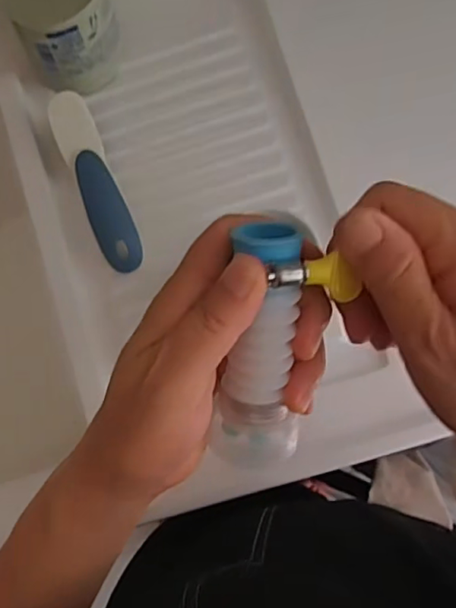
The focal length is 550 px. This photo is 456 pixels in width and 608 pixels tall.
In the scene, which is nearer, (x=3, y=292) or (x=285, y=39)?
(x=285, y=39)

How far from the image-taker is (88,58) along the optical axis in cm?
53.6

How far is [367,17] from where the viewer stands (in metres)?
0.702

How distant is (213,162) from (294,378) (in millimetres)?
358

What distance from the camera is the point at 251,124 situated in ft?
1.850

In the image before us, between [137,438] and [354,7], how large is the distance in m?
0.644

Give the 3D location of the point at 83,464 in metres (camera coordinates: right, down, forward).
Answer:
(-0.064, 0.071, 0.229)

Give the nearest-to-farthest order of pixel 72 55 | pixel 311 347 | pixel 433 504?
pixel 311 347 < pixel 72 55 < pixel 433 504

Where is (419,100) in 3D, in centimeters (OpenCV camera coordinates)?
(20.8, -21.8, 69.2)

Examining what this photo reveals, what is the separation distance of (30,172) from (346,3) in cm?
41.7

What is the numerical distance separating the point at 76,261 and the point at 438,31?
46.4 centimetres

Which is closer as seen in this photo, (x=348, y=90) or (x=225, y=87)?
(x=225, y=87)

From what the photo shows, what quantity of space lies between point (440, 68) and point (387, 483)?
0.490 m

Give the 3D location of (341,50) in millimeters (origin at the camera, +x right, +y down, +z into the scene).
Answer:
(126, -285, 719)

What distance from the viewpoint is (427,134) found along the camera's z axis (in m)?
0.688

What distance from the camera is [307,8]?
0.715m

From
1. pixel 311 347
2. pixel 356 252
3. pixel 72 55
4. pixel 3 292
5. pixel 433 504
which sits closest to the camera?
pixel 356 252

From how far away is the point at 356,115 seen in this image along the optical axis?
72.0 cm

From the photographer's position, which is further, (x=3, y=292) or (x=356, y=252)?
(x=3, y=292)

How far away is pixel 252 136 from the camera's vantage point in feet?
1.845

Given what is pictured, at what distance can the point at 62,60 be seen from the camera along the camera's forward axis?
529 millimetres

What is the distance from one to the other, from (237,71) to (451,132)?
0.848 feet

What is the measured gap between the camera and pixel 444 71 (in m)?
0.677
